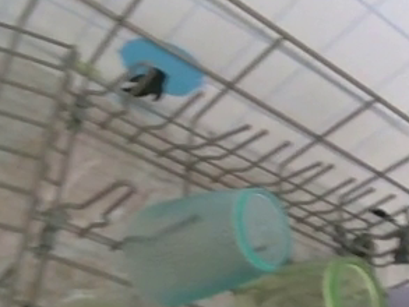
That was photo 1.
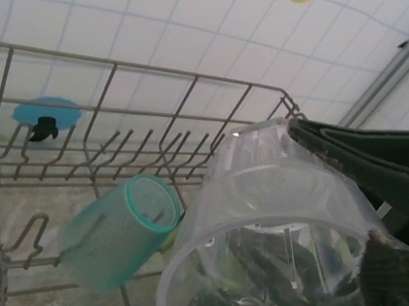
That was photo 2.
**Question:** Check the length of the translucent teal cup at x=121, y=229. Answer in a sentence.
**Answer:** At its longest, the translucent teal cup at x=121, y=229 measures roughly 0.118m.

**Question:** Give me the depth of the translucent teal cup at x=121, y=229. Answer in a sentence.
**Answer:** The camera depth at the translucent teal cup at x=121, y=229 is 0.319m.

